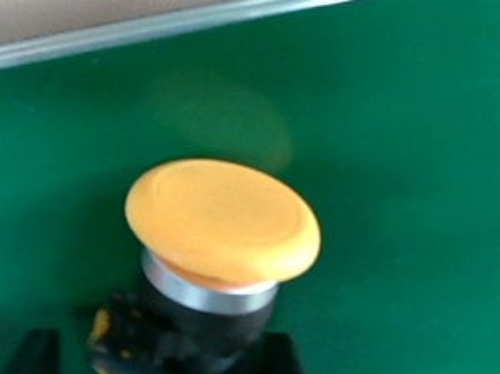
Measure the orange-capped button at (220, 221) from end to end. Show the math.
Real size ≈ 3.9 cm
Edge pixels: (126, 200), (319, 243)
Size in the image = sqrt((319 - 126)^2 + (243 - 200)^2) = 198 px
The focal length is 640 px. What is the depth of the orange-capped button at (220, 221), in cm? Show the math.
Depth = focal length * real size / size in the image = 640 * 3.9 / 198 = 12.6 cm
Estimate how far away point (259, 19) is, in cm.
13.3
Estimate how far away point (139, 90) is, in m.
0.137
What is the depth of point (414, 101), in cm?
13.9
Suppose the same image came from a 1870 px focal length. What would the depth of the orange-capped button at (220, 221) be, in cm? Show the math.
Depth = focal length * real size / size in the image = 1870 * 3.9 / 198 = 36.8 cm
